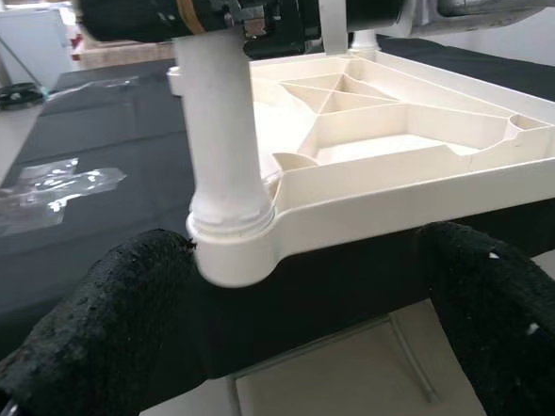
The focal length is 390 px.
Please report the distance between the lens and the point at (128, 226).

Around 0.312 m.

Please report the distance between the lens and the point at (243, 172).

Around 0.225 m.

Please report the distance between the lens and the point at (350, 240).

Around 0.274 m.

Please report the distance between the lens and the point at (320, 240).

Around 0.266 m.

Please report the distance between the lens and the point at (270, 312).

Around 0.290 m.

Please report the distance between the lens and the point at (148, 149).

Around 0.454 m.

